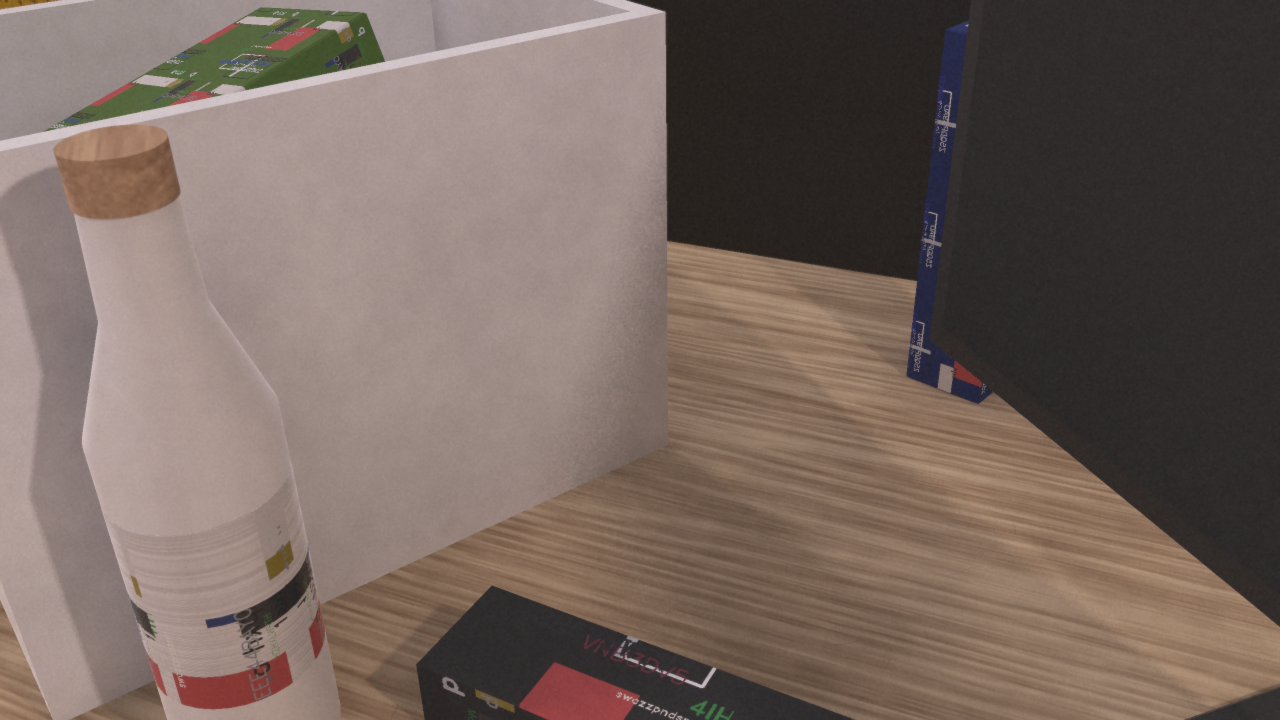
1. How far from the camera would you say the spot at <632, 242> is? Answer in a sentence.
Relative to the camera, the spot at <632, 242> sits at a depth of 53.1 cm.
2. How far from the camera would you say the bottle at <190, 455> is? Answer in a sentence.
Relative to the camera, the bottle at <190, 455> sits at a depth of 35.0 cm.
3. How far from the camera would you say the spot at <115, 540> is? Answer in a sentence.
Relative to the camera, the spot at <115, 540> sits at a depth of 37.2 cm.
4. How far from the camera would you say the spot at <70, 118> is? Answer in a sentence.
Relative to the camera, the spot at <70, 118> sits at a depth of 46.2 cm.
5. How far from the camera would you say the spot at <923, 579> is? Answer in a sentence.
Relative to the camera, the spot at <923, 579> sits at a depth of 50.8 cm.
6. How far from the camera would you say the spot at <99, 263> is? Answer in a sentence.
Relative to the camera, the spot at <99, 263> sits at a depth of 33.1 cm.
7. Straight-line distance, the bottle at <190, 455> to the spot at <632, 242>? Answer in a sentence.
Between the bottle at <190, 455> and the spot at <632, 242>, the distance is 23.8 cm.
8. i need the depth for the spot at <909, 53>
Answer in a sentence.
As far as I can tell, the spot at <909, 53> is 97.6 cm from the camera.
